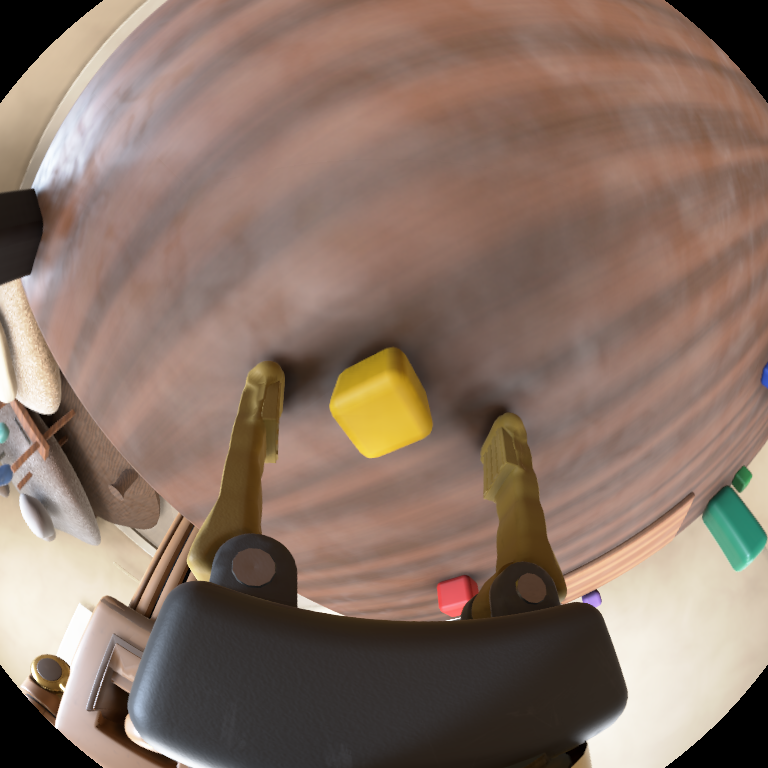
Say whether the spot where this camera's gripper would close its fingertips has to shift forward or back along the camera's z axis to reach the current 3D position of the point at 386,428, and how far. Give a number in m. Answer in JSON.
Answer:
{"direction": "back", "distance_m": 0.033}

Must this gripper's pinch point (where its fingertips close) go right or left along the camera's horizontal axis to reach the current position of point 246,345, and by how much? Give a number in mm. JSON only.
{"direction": "left", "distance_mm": 67}

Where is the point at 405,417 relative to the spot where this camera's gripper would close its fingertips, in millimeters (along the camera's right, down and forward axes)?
(4, -2, -35)

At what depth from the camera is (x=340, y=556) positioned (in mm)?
203

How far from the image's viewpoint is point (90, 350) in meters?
0.121

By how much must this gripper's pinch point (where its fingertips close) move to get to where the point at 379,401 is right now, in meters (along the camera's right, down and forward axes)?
(-0.005, -0.008, -0.038)

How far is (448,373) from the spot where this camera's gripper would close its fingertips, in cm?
3.3

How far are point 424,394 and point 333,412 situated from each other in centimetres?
3.9

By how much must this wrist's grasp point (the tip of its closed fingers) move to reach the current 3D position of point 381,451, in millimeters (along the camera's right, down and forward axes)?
(-4, 12, -27)

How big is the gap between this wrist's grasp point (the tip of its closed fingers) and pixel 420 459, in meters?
0.035

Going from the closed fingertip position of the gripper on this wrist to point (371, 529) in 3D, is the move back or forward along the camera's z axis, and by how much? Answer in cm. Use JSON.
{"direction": "forward", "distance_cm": 4.7}

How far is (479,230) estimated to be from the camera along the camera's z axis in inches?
3.86

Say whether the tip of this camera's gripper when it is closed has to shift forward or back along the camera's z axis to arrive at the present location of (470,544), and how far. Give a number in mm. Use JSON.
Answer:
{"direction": "forward", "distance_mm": 59}

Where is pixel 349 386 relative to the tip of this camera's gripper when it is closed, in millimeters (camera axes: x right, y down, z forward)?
(-15, -13, -33)

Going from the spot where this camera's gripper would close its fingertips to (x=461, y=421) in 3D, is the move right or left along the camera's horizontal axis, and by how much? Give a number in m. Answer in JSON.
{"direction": "right", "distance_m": 0.036}

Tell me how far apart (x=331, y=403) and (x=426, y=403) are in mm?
37

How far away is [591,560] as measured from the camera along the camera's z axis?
0.236 meters

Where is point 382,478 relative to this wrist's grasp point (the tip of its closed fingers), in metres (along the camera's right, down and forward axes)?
(-0.004, 0.040, 0.023)

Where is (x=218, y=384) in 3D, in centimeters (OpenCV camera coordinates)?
(-8.6, 0.0, 13.1)

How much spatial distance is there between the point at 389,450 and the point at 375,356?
38 millimetres
